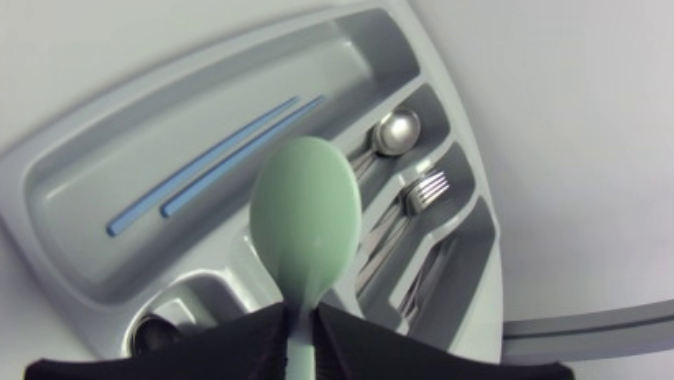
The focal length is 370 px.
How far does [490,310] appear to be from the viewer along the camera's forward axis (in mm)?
482

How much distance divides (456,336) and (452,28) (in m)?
0.474

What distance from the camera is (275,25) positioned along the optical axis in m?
0.221

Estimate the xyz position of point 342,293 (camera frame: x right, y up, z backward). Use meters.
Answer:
(0.004, -0.060, -0.211)

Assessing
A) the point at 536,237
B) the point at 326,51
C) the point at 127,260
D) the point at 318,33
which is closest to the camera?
the point at 127,260

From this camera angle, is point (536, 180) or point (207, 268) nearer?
point (207, 268)

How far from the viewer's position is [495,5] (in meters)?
0.495

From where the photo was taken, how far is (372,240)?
31.5cm

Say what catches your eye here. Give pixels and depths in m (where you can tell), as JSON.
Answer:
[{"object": "green spoon", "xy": [308, 222]}, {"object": "organizer", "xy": [43, 183], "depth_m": 0.138}]

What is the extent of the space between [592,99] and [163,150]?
60.0 centimetres

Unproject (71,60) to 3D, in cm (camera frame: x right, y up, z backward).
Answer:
(-15.0, 7.8, -16.6)

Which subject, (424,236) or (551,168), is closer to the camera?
(424,236)

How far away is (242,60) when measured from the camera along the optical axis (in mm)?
220

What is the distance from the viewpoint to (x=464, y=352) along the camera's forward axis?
1.316ft

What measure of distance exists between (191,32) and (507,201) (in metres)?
0.620

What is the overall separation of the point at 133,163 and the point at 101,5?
0.371ft

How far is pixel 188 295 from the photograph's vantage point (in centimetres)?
18.2

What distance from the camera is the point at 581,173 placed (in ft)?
1.826
